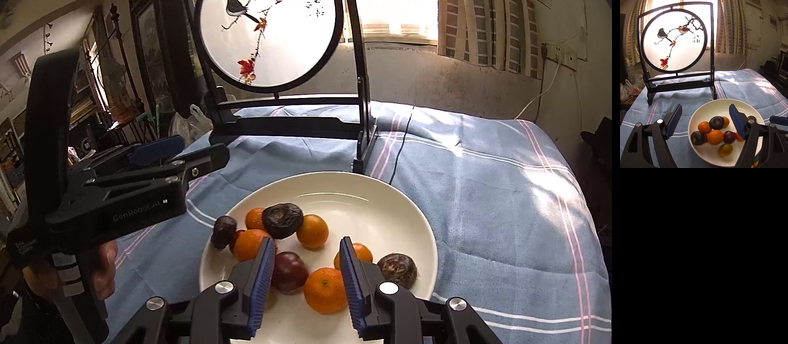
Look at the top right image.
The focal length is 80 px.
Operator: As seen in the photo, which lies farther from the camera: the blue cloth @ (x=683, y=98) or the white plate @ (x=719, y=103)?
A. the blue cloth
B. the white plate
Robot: A.
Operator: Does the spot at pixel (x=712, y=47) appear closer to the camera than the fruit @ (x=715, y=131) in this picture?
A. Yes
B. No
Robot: B.
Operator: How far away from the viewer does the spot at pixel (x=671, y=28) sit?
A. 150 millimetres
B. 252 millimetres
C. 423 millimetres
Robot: B.
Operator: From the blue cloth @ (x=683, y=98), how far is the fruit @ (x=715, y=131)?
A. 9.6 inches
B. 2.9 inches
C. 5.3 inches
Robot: A.
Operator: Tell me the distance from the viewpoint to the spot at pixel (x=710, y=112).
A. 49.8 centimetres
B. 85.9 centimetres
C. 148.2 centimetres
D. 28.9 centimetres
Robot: D.
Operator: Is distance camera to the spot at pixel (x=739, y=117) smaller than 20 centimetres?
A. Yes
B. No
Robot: A.
